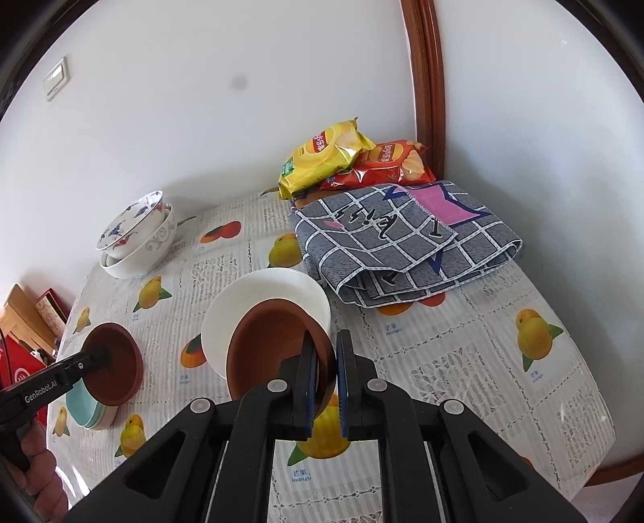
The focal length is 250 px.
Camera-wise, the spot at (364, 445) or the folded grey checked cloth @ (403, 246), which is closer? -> The spot at (364, 445).
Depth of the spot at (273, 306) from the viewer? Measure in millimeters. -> Around 124 mm.
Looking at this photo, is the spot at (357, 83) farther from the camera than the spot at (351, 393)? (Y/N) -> Y.
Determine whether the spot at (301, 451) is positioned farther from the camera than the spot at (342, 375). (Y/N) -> Y.
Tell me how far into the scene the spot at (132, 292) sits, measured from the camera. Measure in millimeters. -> Around 354 mm.
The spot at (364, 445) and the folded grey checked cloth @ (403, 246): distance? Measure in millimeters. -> Around 220 mm.
